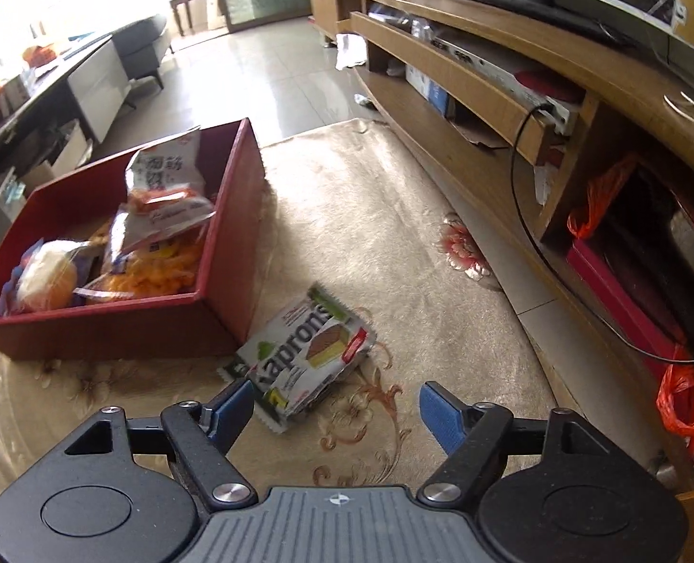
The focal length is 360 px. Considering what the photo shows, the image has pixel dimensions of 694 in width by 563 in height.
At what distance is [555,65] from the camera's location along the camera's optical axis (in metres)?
0.262

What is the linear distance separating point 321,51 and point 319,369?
1617mm

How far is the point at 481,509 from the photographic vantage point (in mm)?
48

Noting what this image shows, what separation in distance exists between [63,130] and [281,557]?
112.9cm

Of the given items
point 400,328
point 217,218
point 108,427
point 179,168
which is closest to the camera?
point 108,427

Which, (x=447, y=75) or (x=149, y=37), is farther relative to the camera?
(x=149, y=37)

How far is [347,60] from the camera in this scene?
0.899 meters

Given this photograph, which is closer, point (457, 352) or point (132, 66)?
point (457, 352)

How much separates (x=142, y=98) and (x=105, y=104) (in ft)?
1.702

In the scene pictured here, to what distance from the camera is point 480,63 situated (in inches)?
16.05

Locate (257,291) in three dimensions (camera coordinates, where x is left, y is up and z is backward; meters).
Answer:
(0.063, -0.007, -0.245)

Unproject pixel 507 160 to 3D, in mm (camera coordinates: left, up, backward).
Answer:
(-283, 218, -562)

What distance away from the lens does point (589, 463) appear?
0.054 m

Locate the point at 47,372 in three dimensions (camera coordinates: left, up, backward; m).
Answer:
(0.259, -0.073, -0.220)

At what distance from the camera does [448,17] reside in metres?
0.359

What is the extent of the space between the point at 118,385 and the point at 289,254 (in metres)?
0.162

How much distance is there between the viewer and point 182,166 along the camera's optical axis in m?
0.256

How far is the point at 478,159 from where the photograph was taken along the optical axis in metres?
0.566

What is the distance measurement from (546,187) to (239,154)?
1.620 ft

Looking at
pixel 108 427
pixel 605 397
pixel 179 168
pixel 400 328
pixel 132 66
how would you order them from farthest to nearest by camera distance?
pixel 132 66 > pixel 605 397 > pixel 179 168 > pixel 400 328 > pixel 108 427

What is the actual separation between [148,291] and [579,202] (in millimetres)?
460

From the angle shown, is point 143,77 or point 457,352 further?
point 143,77

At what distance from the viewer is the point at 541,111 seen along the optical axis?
318 mm
